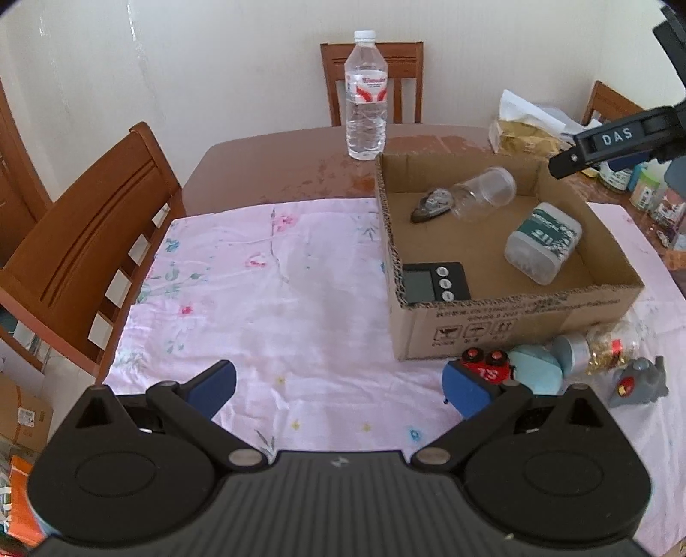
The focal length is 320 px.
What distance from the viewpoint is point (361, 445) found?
0.218 meters

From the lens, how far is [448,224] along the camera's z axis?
36.1 cm

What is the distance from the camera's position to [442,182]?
1.301ft

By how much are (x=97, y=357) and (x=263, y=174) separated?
381 millimetres

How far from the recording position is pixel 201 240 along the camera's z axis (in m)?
0.386

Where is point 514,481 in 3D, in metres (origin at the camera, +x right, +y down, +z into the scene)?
(0.035, 0.039, 0.047)

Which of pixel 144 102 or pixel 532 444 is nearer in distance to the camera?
pixel 532 444

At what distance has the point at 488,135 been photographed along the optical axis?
579mm

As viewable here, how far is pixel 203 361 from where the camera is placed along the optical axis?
0.885 feet

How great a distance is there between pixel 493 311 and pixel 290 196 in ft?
1.092

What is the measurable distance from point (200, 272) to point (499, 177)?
0.381m

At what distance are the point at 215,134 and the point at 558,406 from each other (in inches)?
57.02

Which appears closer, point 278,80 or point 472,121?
point 278,80

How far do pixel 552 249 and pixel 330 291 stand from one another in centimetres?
22.7

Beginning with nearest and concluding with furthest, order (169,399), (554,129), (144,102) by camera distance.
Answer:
(169,399), (554,129), (144,102)

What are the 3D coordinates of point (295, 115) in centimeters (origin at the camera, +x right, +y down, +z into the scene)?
(-17.8, -70.9, 116.7)

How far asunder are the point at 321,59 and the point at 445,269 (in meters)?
1.119

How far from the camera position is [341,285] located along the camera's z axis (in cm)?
32.2

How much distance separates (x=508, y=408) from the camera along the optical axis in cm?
7.5

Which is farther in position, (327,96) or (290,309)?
(327,96)

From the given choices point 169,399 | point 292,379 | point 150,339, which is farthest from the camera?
point 150,339

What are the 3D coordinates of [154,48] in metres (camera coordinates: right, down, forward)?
(-0.739, -0.961, 0.845)

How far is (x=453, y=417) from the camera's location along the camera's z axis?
0.227 meters
